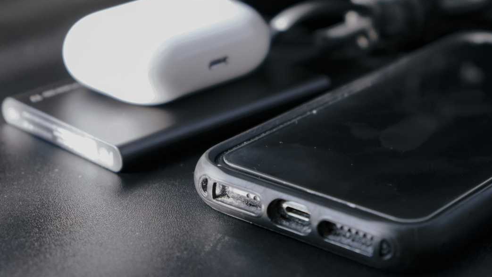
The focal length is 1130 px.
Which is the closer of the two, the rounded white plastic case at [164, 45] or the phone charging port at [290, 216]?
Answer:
phone charging port
